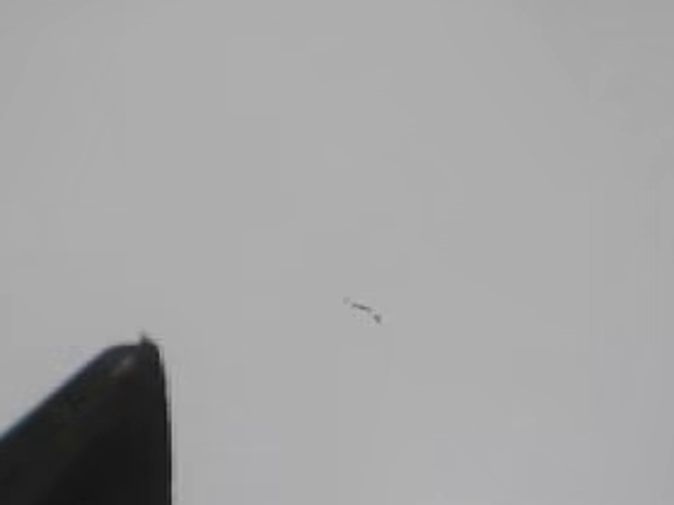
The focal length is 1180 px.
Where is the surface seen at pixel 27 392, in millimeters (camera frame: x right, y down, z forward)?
(-100, 45, 408)

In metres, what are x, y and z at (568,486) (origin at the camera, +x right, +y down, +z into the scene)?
(0.069, 0.070, 0.360)

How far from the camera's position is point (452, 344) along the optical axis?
39.5cm

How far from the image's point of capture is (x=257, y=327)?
41.0 cm

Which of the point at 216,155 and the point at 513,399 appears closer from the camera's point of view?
the point at 513,399

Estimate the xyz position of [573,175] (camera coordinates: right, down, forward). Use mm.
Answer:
(87, -28, 428)

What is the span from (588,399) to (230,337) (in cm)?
12.1

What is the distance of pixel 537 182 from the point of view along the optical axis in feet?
1.406

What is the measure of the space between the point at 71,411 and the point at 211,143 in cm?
36.4

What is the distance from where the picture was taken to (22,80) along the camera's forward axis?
1.625 ft

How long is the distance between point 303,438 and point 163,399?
26.6 cm

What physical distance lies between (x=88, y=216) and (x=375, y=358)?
0.126 metres

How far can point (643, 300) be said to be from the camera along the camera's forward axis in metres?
0.393

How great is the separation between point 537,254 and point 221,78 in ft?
0.509

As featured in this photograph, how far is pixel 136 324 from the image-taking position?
0.418 meters

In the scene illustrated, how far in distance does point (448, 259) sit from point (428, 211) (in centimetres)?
2.3

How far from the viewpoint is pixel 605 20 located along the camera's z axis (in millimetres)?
472

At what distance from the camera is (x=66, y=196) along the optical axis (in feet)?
1.493

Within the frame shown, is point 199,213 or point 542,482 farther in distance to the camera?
point 199,213

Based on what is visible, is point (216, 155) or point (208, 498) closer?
point (208, 498)

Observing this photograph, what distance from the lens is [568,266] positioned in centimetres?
40.5
